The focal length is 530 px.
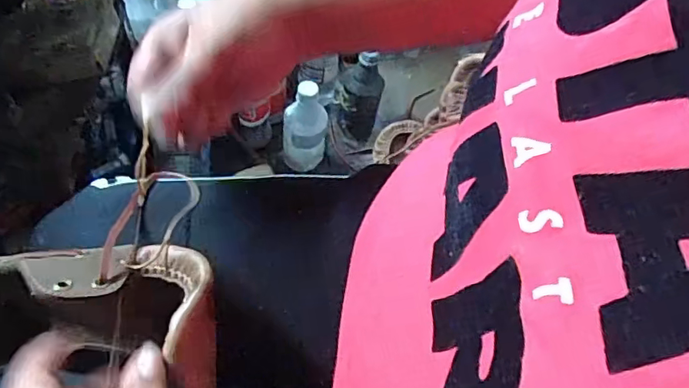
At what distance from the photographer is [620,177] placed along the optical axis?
15.2cm

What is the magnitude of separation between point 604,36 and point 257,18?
20.6cm

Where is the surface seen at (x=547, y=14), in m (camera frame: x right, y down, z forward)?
(0.076, -0.068, 0.202)

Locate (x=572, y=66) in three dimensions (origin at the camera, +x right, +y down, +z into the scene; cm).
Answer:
(7.5, -4.2, 17.8)

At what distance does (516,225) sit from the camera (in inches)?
6.61

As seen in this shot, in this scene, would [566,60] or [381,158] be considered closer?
[566,60]

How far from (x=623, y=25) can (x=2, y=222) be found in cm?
80.7

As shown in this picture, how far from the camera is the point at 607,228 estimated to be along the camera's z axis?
15.1cm

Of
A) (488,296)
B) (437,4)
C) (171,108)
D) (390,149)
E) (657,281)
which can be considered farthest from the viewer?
(390,149)

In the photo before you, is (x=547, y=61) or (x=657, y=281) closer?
(x=657, y=281)

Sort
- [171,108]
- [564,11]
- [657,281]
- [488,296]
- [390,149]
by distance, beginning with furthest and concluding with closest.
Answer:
[390,149]
[171,108]
[564,11]
[488,296]
[657,281]

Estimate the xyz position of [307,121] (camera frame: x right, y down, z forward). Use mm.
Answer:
(-58, -113, 821)

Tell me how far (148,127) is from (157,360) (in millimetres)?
120

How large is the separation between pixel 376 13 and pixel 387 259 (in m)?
0.169

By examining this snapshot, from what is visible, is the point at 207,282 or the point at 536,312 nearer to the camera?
the point at 536,312

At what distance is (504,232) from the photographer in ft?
0.566

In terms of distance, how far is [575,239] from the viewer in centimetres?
15.4

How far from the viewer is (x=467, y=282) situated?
19.0 cm

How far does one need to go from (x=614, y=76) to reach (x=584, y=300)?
7.2cm

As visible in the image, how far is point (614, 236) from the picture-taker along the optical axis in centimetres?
14.8

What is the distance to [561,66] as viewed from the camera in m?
0.180

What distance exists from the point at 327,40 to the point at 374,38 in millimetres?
32

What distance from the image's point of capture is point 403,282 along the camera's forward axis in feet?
0.768
